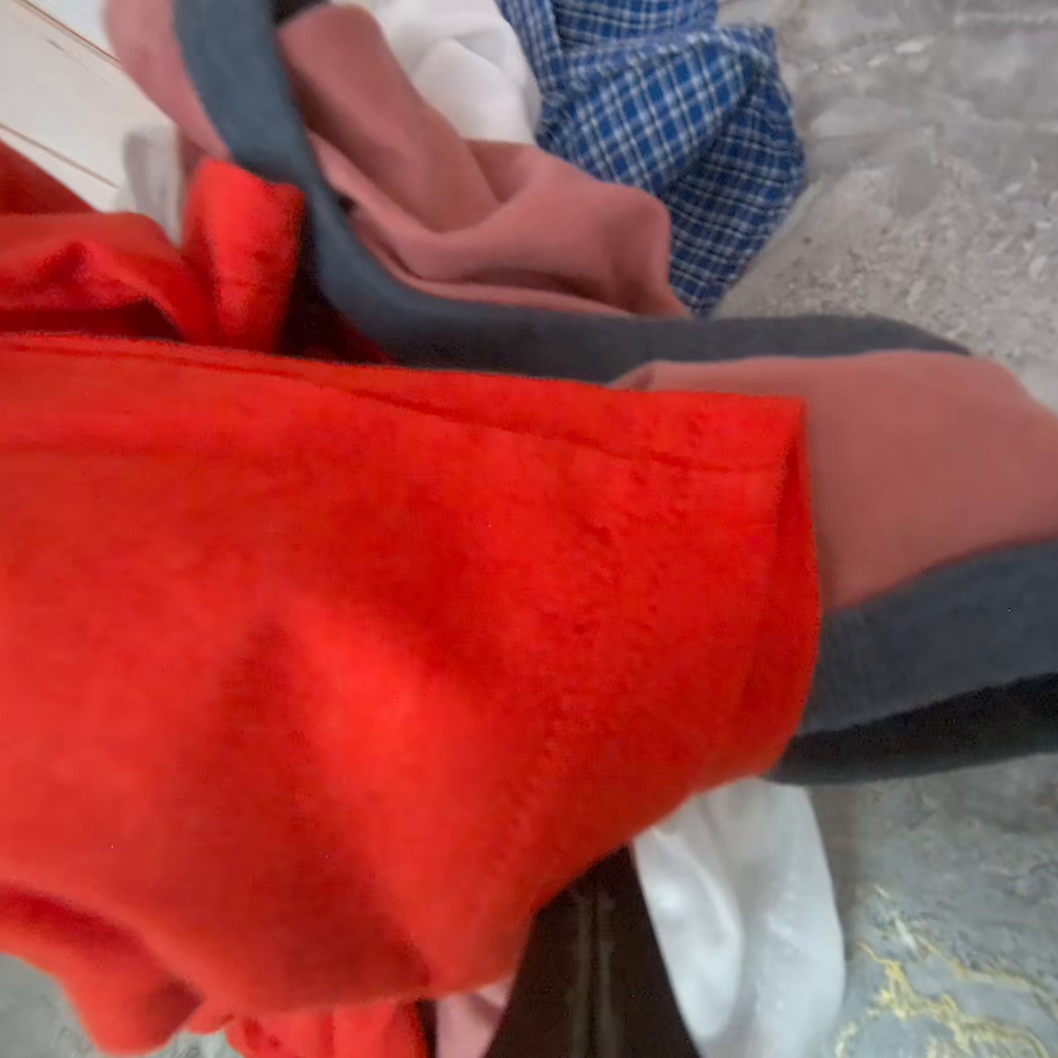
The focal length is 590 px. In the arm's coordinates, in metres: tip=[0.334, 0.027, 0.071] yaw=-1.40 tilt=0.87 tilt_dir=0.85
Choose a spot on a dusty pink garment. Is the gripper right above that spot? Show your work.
Dusty pink garment: at (965, 460)
Where the gripper would land: (738, 777)
Error right in the picture: about 0.056 m
Error up in the picture: about 0.053 m
Picture right, in the arm's axes = (cos(yaw), sin(yaw)) = (cos(-1.40), sin(-1.40)) = (0.170, -0.985)
Picture up, in the arm's axes = (-sin(yaw), cos(yaw)) = (0.985, 0.170)
Move = error right * picture right + error up * picture up = 0.056 * (0.170, -0.985) + 0.053 * (0.985, 0.170) = (0.062, -0.046) m
Goal = tip + move = (0.334, 0.027) + (0.062, -0.046) = (0.396, -0.019) m
Length of the move = sqrt(0.062^2 + (-0.046)^2) = 0.077 m
Lined up (within 0.02 m)? 0.077 >= 0.02, so no
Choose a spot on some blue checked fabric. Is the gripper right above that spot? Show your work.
Blue checked fabric: at (670, 121)
Where the gripper would land: (738, 777)
Error right in the picture: about 0.002 m
Error up in the picture: about 0.148 m
Picture right, in the arm's axes = (cos(yaw), sin(yaw)) = (cos(-1.40), sin(-1.40)) = (0.170, -0.985)
Picture up, in the arm's axes = (-sin(yaw), cos(yaw)) = (0.985, 0.170)
Move = error right * picture right + error up * picture up = 0.002 * (0.170, -0.985) + 0.148 * (0.985, 0.170) = (0.146, 0.023) m
Goal = tip + move = (0.334, 0.027) + (0.146, 0.023) = (0.480, 0.050) m
Length of the move = sqrt(0.146^2 + 0.023^2) = 0.148 m
Lined up (within 0.02 m)? 0.148 >= 0.02, so no
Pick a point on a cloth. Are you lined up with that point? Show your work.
Cloth: at (745, 914)
Where the gripper would land: (738, 777)
Error right in the picture: about 0.005 m
Error up in the picture: about -0.024 m
Picture right, in the arm's axes = (cos(yaw), sin(yaw)) = (cos(-1.40), sin(-1.40)) = (0.170, -0.985)
Picture up, in the arm's axes = (-sin(yaw), cos(yaw)) = (0.985, 0.170)
Move = error right * picture right + error up * picture up = 0.005 * (0.170, -0.985) + (-0.024) * (0.985, 0.170) = (-0.023, -0.009) m
Goal = tip + move = (0.334, 0.027) + (-0.023, -0.009) = (0.311, 0.018) m
Length of the move = sqrt((-0.023)^2 + (-0.009)^2) = 0.025 m
Lined up (within 0.02 m)? 0.025 >= 0.02, so no
